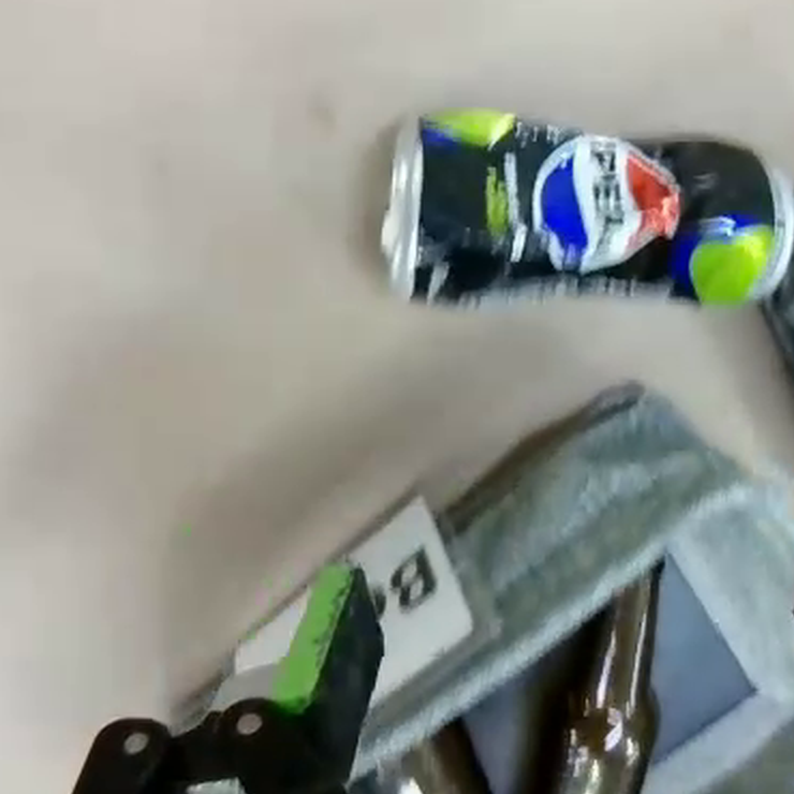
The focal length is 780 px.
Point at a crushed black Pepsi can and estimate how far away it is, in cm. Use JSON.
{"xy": [509, 207], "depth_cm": 22.8}
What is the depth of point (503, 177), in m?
0.23
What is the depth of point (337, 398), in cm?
28.7
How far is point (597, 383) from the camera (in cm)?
30.1
